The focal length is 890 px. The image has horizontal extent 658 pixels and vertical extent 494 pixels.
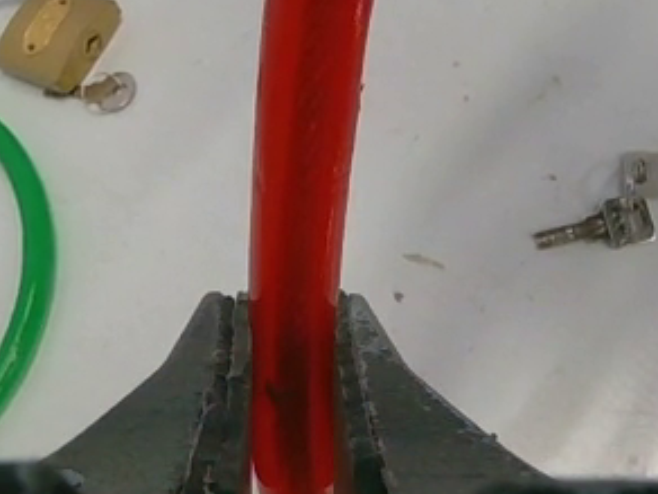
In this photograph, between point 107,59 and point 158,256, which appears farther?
point 107,59

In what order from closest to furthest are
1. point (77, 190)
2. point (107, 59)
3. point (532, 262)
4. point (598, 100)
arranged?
1. point (532, 262)
2. point (598, 100)
3. point (77, 190)
4. point (107, 59)

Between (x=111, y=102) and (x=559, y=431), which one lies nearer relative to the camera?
(x=559, y=431)

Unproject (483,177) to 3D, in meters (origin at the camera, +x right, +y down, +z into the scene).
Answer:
(0.058, -0.027, 0.334)

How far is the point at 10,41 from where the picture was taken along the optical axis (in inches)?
15.05

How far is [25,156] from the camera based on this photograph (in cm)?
36.6

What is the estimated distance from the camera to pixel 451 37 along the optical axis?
0.362m

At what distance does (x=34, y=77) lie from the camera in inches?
14.96

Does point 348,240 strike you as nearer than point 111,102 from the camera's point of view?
Yes

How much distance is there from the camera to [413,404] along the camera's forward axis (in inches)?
3.78

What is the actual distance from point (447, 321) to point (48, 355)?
15.1 cm

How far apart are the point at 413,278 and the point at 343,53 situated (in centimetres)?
22.4

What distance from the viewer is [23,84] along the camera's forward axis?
39.2 cm

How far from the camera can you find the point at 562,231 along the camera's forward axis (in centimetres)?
31.7

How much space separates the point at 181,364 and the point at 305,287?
0.067ft

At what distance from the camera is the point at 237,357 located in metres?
0.111

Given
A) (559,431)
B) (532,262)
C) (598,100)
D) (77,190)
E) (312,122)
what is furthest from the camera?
(77,190)

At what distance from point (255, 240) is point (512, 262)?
214 mm

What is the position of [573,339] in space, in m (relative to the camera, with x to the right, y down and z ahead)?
(0.083, 0.031, 0.304)

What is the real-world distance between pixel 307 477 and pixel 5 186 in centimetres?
28.0

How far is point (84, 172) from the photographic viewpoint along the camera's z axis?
36.7cm

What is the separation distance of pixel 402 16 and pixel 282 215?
10.80 inches

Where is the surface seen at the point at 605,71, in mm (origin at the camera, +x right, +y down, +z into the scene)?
(107, -68, 343)
